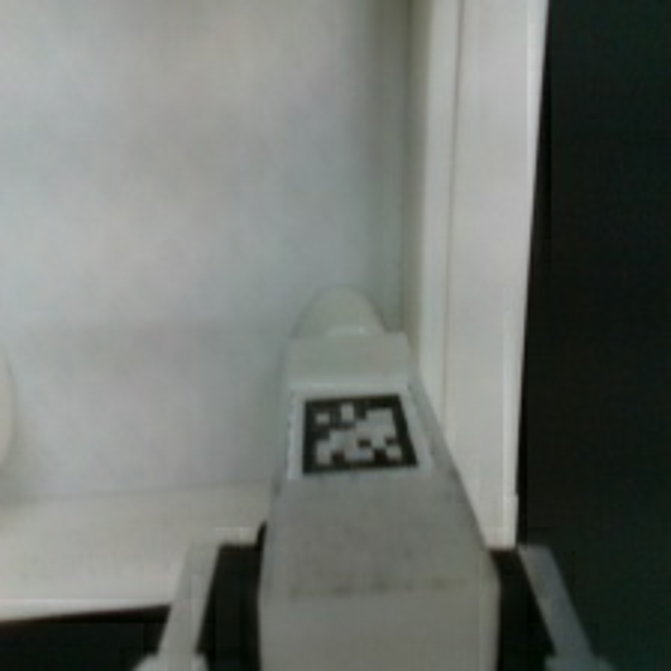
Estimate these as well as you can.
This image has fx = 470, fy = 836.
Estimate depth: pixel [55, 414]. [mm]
~144 millimeters
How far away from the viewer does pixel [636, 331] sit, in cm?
~15.5 centimeters
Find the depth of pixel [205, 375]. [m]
~0.146 meters
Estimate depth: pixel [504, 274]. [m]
~0.121 meters
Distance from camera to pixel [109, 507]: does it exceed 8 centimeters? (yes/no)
Yes
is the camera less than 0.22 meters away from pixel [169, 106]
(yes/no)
Yes
